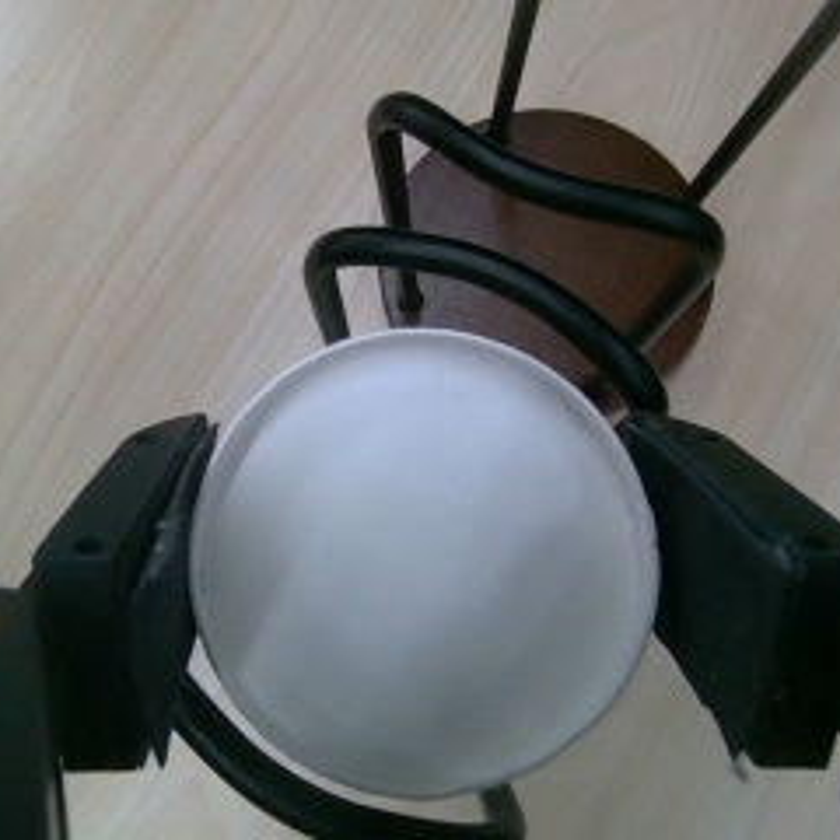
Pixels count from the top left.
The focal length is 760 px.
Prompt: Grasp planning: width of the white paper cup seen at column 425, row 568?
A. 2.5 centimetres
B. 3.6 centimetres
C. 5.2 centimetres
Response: C.

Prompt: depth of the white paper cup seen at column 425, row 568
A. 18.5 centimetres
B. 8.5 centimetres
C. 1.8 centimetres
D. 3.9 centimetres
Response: B.

